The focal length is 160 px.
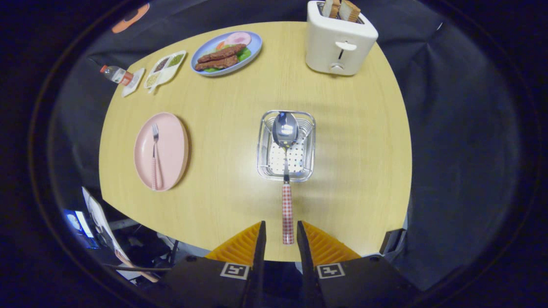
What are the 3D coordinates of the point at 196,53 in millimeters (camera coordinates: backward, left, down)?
(-333, 242, -346)

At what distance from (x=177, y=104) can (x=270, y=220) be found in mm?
406

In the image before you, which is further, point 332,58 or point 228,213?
point 228,213

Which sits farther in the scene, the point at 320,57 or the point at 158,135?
the point at 158,135

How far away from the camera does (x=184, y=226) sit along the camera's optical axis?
31.1cm

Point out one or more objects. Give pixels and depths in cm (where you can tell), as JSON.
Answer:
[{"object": "pink plate", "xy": [174, 145], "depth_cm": 32.8}, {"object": "bottle", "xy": [115, 74]}, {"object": "fork", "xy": [154, 157], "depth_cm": 32.7}, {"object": "toaster", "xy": [340, 42], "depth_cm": 18.6}, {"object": "spoon", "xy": [285, 172]}, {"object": "divided tray", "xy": [164, 68]}]

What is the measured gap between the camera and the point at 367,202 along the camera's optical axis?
0.901 feet

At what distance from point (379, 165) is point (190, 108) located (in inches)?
18.45

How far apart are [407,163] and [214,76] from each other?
546mm

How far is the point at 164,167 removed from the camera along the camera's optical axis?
32.6 centimetres

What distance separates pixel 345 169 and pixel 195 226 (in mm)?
373

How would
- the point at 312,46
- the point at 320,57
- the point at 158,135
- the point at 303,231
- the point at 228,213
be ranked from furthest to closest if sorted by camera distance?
1. the point at 158,135
2. the point at 228,213
3. the point at 320,57
4. the point at 312,46
5. the point at 303,231

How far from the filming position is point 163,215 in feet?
1.048

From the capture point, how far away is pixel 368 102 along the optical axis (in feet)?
0.988

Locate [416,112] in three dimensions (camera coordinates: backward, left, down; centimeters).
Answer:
(-37.6, -51.1, -18.2)

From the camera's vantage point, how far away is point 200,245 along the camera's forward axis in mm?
304

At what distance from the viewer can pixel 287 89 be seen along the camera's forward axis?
0.324m

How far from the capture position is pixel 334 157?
0.970ft
